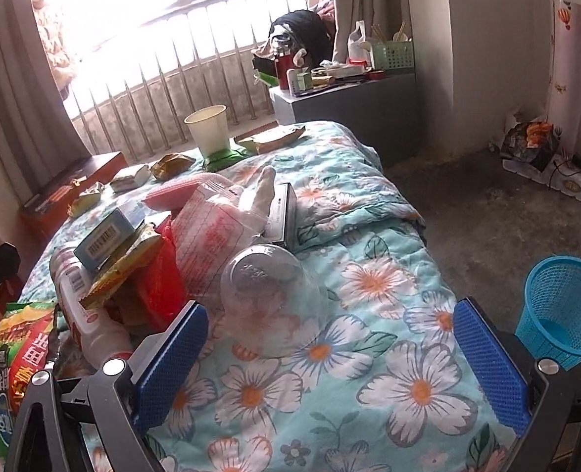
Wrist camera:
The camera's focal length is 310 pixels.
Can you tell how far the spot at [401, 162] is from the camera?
131.8 cm.

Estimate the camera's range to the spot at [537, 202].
89.2 cm.

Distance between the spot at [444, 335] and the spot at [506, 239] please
87.2 cm.

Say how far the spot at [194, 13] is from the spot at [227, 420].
244.3 cm.

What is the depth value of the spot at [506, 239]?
82.5 cm.

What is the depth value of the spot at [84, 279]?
25.8 cm.

